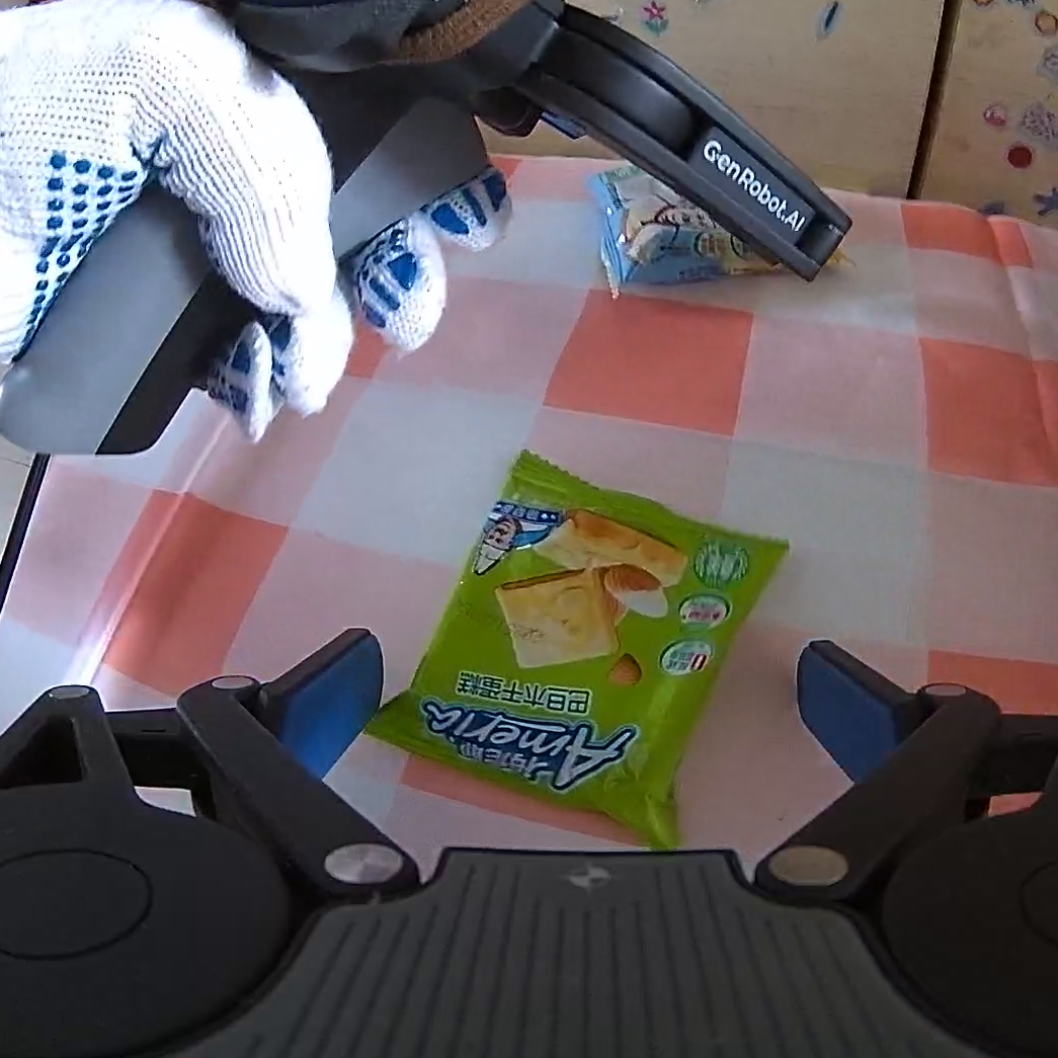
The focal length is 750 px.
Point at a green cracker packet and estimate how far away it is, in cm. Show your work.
Pixel: (580, 650)
Opposite edges: (453, 596), (709, 691)
Apparent size = √((709 - 453)² + (691 - 596)²) = 273 px
Real size ≈ 6.1 cm
Depth = focal length × real size / apparent size = 750 × 6.1 / 273 = 16.8 cm
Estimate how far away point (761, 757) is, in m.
0.15
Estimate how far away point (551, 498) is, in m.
0.18
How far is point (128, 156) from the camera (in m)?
0.10
